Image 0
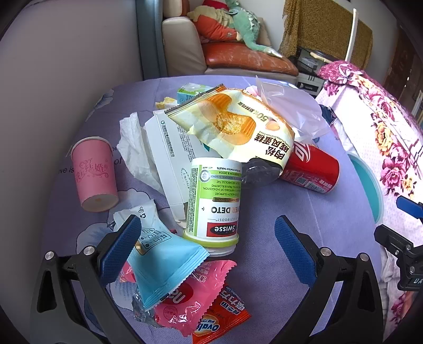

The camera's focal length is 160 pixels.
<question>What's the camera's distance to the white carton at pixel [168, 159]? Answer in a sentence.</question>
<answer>In this image, the depth of the white carton at pixel [168, 159] is roughly 17.8 centimeters.</answer>
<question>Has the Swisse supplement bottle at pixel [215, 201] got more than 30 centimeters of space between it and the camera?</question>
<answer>no</answer>
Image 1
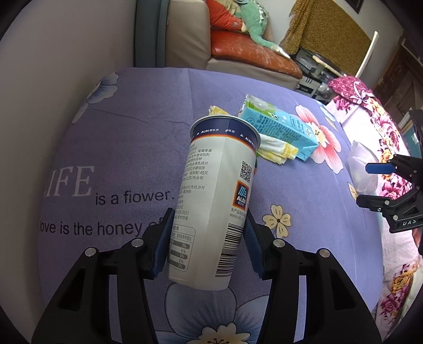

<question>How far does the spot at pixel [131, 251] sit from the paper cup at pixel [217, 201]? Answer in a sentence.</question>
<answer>The distance separating the paper cup at pixel [217, 201] and the spot at pixel [131, 251] is roughly 5.4 centimeters.</answer>
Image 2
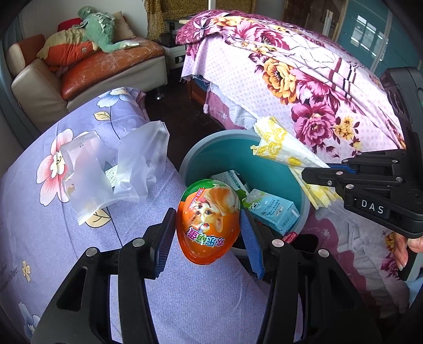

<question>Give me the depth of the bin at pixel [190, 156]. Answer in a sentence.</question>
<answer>Relative to the camera, the bin at pixel [190, 156] sits at a depth of 27.6 centimeters.</answer>
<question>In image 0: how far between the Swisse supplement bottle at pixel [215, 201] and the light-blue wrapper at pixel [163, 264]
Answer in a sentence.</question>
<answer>Measured in 3D, the distance from the Swisse supplement bottle at pixel [215, 201] to the light-blue wrapper at pixel [163, 264] is 6.8 centimeters.</answer>
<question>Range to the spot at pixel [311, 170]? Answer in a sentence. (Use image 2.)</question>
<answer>In camera coordinates, the spot at pixel [311, 170] has a depth of 13.9 centimeters.</answer>
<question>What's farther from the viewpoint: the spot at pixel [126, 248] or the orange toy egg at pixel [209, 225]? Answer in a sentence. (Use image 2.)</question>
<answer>Of the spot at pixel [126, 248] and the orange toy egg at pixel [209, 225], the one farther from the camera is the orange toy egg at pixel [209, 225].</answer>
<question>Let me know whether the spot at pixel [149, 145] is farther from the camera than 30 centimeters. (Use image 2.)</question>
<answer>no</answer>
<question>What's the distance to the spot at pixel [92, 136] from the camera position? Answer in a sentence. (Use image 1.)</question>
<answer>The depth of the spot at pixel [92, 136] is 17.7 centimeters.</answer>
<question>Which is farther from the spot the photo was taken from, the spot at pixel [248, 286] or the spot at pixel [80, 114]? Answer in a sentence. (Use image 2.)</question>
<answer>Seen from the camera, of the spot at pixel [248, 286] and the spot at pixel [80, 114] the further one is the spot at pixel [80, 114].</answer>
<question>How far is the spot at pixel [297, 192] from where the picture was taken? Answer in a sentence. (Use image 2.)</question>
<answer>The image puts the spot at pixel [297, 192] at a depth of 27.9 centimeters.</answer>
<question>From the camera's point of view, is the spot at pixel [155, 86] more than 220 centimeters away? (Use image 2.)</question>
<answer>no</answer>
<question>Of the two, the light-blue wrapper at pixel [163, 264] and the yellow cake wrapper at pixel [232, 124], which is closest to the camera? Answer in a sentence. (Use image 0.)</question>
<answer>From the camera's viewpoint, the closer of the light-blue wrapper at pixel [163, 264] and the yellow cake wrapper at pixel [232, 124] is the light-blue wrapper.</answer>
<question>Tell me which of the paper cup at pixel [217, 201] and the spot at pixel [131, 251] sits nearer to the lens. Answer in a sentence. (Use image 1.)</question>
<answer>Between the spot at pixel [131, 251] and the paper cup at pixel [217, 201], the nearer to the camera turns out to be the spot at pixel [131, 251].</answer>
